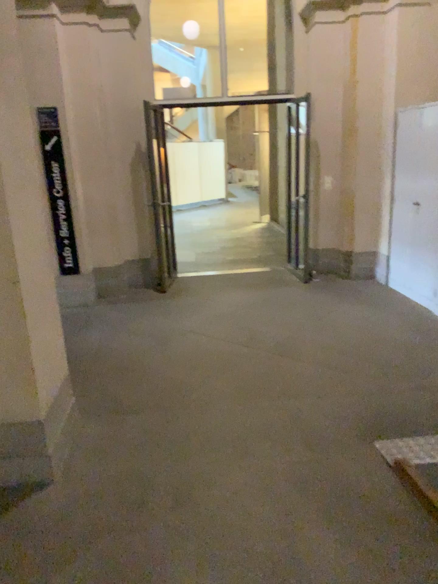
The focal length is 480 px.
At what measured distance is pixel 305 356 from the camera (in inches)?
149

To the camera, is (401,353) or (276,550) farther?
(401,353)

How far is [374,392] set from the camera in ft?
10.3

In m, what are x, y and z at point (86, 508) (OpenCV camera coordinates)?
(-0.61, 1.03, 2.23)

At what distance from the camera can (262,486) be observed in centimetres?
233

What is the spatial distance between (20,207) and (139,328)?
2.46 metres

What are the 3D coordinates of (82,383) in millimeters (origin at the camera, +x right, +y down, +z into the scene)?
(-985, 708, 3494)

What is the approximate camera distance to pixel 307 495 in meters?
2.25

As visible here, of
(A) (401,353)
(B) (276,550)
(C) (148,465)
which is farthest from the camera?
(A) (401,353)

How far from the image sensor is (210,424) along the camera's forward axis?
9.45ft

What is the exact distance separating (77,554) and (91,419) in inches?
41.8

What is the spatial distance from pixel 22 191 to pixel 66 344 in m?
2.25

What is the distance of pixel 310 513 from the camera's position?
213cm

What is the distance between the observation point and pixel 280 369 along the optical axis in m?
3.56

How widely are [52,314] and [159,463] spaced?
98 cm

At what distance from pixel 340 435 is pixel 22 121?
2.32m

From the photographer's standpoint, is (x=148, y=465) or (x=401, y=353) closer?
(x=148, y=465)

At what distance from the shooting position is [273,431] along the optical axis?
2.78m

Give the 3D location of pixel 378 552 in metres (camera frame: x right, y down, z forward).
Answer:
(0.64, 1.05, 1.90)

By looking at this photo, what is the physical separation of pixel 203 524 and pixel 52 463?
33.1 inches

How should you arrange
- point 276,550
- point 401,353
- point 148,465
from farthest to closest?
point 401,353
point 148,465
point 276,550

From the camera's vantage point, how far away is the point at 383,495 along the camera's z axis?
222 centimetres

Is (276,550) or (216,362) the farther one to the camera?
(216,362)
